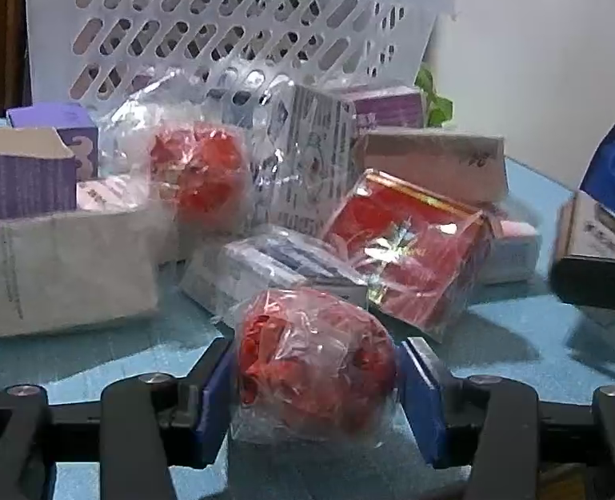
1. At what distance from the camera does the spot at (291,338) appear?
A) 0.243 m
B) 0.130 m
B) 0.130 m
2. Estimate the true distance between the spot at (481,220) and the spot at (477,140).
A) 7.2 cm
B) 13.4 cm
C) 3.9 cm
A) 7.2 cm
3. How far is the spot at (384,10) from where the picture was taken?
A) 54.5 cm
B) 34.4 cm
B) 34.4 cm
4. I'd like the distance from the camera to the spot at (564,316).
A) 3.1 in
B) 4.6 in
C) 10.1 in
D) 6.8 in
C) 10.1 in
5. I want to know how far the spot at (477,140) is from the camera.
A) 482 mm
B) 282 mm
B) 282 mm
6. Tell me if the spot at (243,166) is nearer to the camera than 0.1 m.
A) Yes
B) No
B) No
